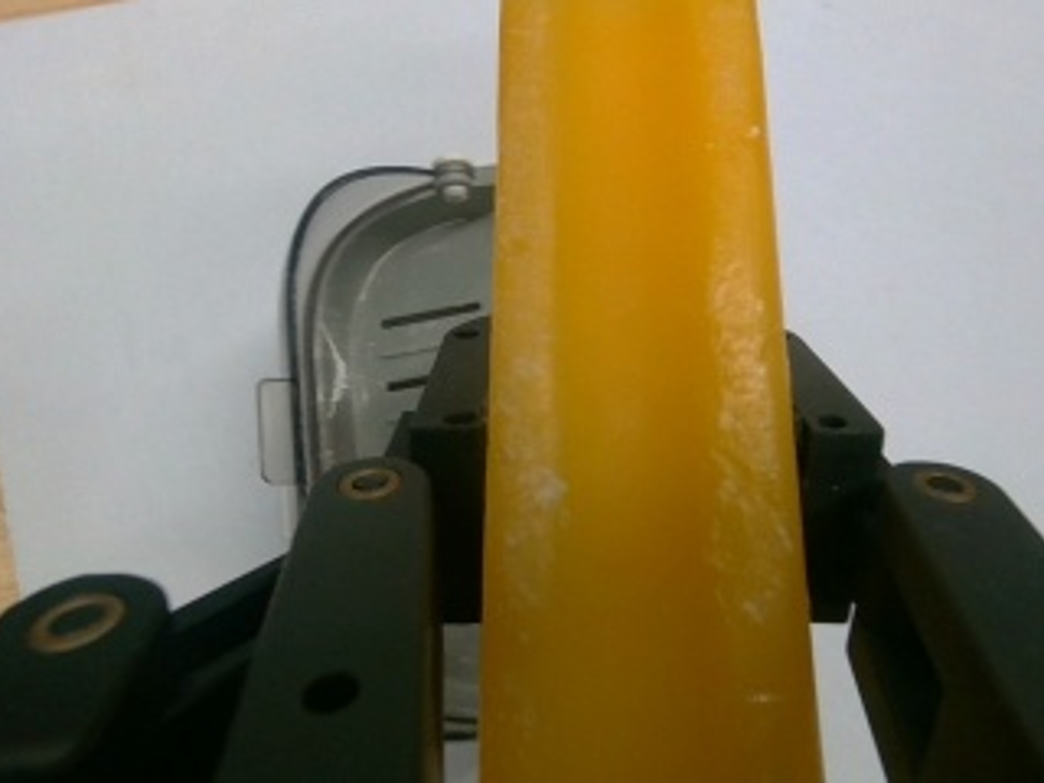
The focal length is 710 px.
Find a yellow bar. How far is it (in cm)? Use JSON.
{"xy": [650, 686], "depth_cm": 6.9}
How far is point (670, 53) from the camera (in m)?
0.08
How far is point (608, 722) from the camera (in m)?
0.07
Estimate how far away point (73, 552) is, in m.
0.18
